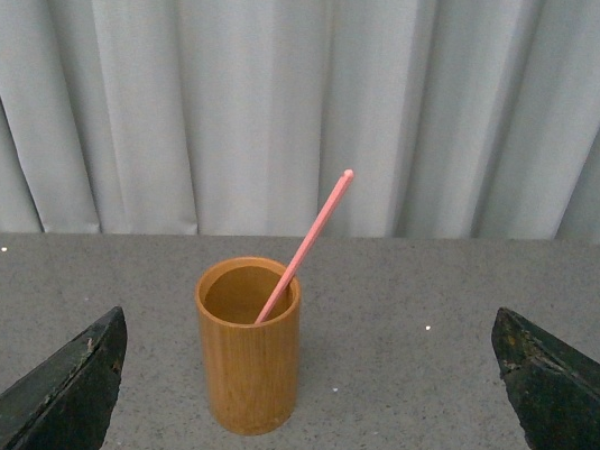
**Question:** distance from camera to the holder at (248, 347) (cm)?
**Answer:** 32.5 centimetres or so.

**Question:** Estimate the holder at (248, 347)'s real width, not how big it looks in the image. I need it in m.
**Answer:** Looks like 0.076 metres.

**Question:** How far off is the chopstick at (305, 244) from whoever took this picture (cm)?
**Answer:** I'd estimate 34.2 centimetres.

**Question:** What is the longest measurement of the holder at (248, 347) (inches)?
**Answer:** It's 5.9 inches long.

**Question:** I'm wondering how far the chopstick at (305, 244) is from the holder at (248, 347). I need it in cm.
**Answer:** I get 8.8 centimetres.

